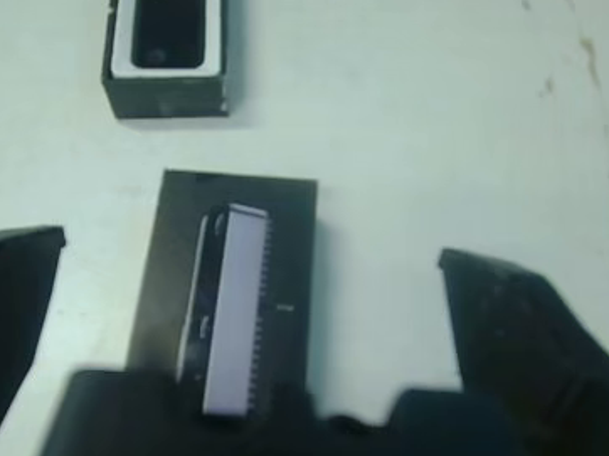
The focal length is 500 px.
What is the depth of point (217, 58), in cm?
19.5
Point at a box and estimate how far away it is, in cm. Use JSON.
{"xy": [221, 323], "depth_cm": 15.0}
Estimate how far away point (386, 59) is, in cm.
22.2
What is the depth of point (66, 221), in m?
0.195
